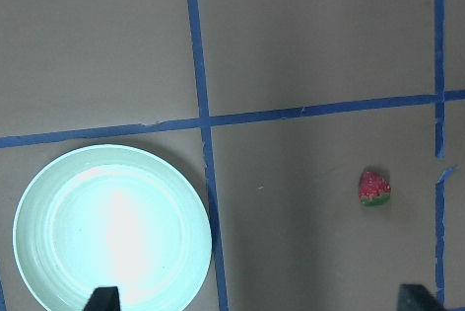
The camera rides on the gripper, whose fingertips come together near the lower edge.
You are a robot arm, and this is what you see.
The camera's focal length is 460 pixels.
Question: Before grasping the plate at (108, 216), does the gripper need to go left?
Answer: Yes.

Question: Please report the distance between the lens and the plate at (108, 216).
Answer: 47.1cm.

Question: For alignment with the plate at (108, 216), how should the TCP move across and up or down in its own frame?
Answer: Left: 13.7cm / down: 5.7cm.

